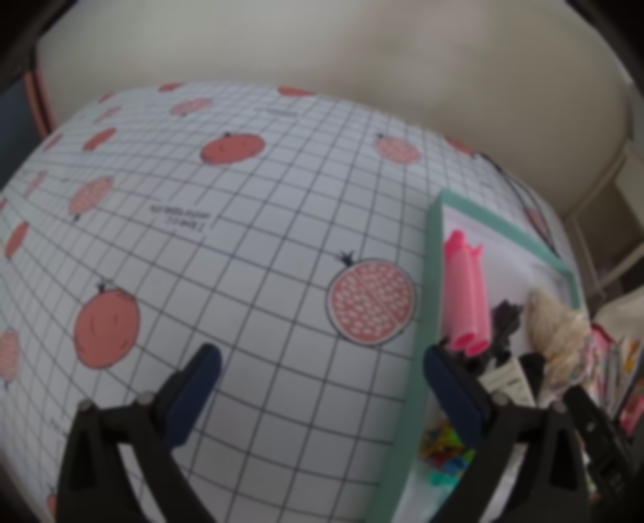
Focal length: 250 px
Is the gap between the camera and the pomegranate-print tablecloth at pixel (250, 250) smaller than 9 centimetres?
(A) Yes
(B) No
B
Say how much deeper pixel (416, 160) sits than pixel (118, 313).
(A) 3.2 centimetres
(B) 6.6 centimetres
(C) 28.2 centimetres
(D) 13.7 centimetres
D
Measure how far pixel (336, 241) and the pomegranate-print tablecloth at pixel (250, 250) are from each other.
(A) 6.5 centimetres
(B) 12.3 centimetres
A
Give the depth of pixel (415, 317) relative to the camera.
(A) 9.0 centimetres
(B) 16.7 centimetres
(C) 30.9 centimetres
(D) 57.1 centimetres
B
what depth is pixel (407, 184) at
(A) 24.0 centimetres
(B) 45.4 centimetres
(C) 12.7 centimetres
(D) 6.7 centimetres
A
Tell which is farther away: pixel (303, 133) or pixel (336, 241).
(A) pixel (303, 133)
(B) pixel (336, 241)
A
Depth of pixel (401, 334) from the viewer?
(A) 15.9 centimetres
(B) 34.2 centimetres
A
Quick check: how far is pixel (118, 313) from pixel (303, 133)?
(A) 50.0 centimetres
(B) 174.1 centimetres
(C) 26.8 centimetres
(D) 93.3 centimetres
C
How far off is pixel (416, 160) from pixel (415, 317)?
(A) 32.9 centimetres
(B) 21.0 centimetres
B
